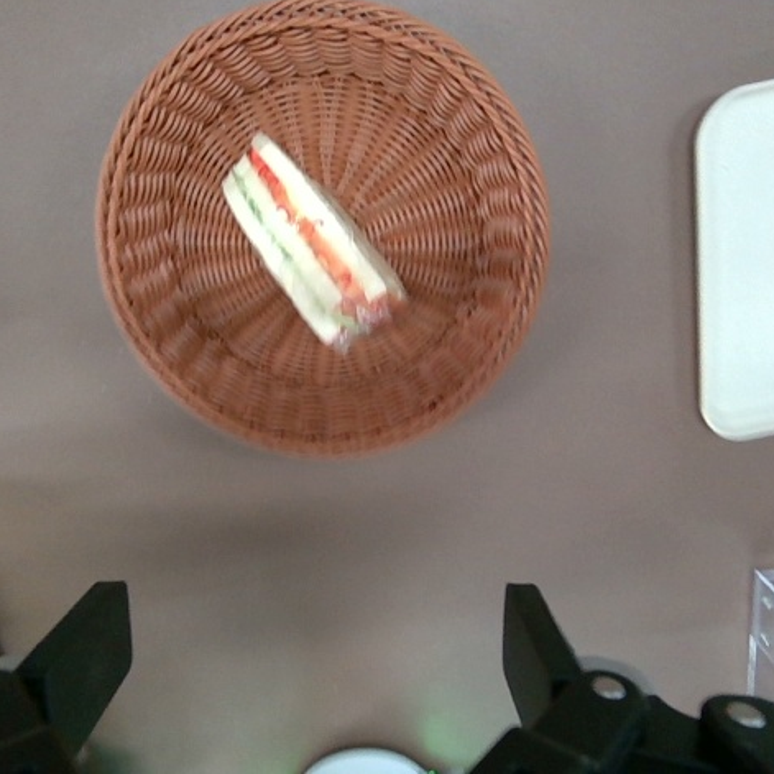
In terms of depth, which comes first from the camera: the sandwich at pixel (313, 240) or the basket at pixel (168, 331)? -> The sandwich.
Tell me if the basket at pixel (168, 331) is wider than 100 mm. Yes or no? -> Yes.
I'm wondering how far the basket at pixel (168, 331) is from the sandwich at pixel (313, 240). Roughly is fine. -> About 14 cm apart.
